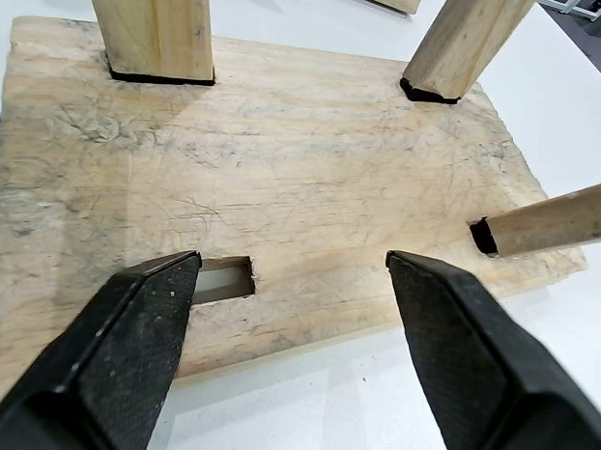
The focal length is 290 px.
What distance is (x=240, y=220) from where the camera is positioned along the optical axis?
0.371ft

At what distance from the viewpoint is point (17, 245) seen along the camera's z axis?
89mm

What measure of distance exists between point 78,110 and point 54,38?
0.136ft

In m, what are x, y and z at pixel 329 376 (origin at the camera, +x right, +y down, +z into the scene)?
(0.012, 0.064, 0.120)

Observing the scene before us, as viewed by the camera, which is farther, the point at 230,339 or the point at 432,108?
the point at 432,108

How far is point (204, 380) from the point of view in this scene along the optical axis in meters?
0.106

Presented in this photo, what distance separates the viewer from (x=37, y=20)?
128 millimetres

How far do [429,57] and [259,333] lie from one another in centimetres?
18.0

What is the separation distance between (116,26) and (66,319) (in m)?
0.109

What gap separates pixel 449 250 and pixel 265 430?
0.357 ft

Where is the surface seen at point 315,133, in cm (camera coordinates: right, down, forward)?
(0.7, -4.4, 14.6)

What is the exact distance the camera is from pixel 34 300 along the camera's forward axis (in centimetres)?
8.4

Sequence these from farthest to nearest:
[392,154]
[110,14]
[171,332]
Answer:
[392,154], [110,14], [171,332]

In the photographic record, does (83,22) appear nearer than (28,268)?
No

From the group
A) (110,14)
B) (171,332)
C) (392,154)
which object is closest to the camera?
(171,332)

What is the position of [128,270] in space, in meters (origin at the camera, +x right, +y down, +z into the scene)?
(-0.043, 0.011, 0.072)

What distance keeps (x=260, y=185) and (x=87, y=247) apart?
0.064 metres

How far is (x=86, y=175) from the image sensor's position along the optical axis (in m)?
0.105

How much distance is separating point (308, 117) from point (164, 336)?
0.119 meters

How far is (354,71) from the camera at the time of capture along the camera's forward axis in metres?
0.182

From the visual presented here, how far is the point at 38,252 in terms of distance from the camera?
9.0 centimetres

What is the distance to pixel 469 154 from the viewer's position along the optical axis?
17.6 cm

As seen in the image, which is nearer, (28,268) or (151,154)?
(28,268)
